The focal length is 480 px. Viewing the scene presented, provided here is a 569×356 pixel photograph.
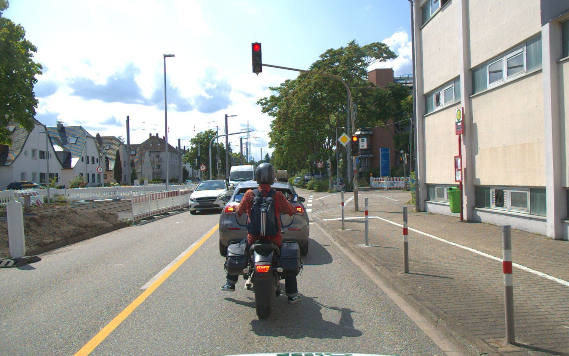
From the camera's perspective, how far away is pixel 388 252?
9134mm

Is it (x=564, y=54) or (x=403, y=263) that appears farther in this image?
(x=564, y=54)

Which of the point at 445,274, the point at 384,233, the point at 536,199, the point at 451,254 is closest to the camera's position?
the point at 445,274

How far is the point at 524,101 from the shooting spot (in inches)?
440

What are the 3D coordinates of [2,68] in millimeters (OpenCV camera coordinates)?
(-13854, -4903, 23112)

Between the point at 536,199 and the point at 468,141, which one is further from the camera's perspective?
the point at 468,141

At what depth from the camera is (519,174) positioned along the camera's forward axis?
11501 mm

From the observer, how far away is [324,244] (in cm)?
1110

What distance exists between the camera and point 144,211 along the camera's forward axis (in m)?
19.5

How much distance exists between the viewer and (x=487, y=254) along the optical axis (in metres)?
8.33

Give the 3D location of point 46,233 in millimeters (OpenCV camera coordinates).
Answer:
(-6163, 1423, 12167)

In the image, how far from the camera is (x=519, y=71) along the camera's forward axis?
1146cm

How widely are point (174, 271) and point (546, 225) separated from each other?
791cm

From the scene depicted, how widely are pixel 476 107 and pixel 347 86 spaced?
3807cm

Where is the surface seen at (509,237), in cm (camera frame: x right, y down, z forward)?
(472, 127, 1024)

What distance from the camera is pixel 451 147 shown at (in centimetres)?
1566

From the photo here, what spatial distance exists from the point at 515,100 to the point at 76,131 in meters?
77.4

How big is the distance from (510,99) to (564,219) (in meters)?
3.34

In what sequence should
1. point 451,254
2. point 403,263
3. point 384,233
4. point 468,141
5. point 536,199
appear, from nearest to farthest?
point 403,263 < point 451,254 < point 536,199 < point 384,233 < point 468,141

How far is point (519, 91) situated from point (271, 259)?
8.86m

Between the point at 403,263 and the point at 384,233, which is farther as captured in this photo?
the point at 384,233

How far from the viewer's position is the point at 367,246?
9.91 meters

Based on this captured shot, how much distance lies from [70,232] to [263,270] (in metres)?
9.74
